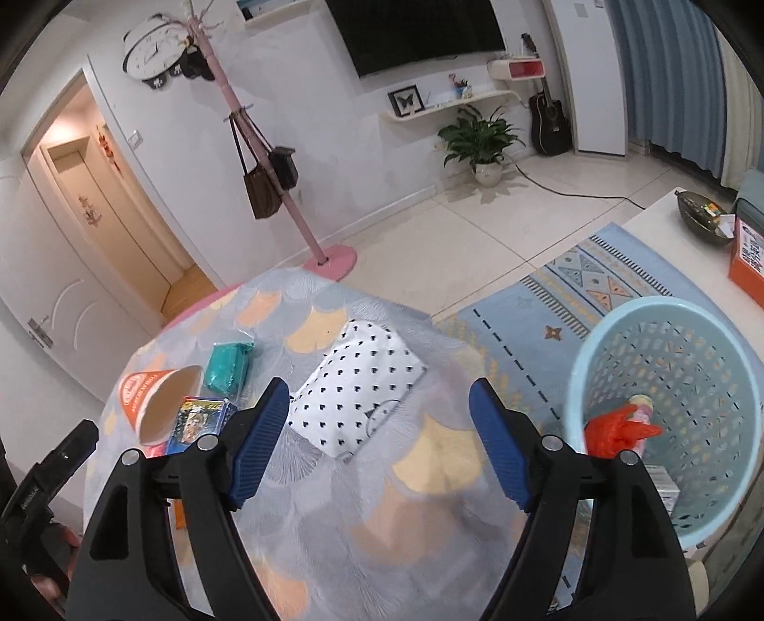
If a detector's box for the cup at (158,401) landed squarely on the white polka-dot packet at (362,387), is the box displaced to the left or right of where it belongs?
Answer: Right
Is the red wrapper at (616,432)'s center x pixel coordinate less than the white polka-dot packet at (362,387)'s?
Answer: No
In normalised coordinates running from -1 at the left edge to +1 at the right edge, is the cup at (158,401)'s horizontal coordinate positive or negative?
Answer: Negative
